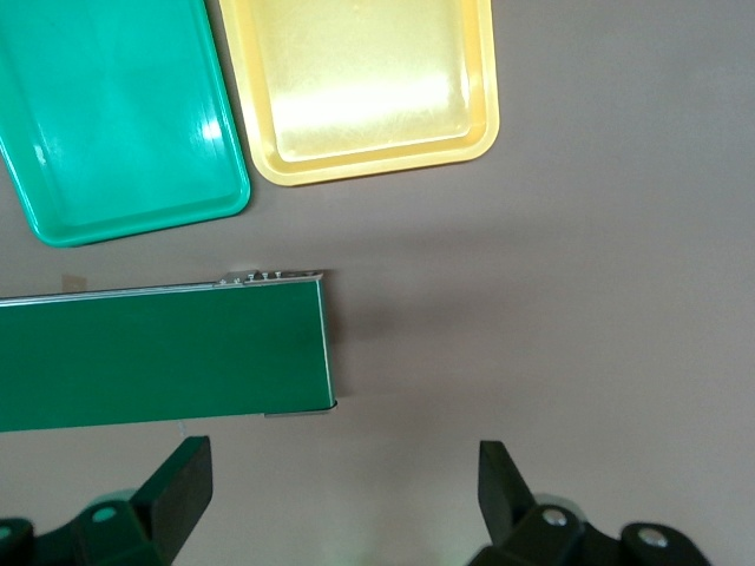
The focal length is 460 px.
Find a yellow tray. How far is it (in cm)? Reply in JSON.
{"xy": [358, 87], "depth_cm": 49.2}
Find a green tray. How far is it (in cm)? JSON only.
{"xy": [119, 142], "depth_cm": 50.5}
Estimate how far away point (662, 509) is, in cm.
63.9
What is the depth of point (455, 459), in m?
0.614
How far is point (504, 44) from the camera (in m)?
0.482
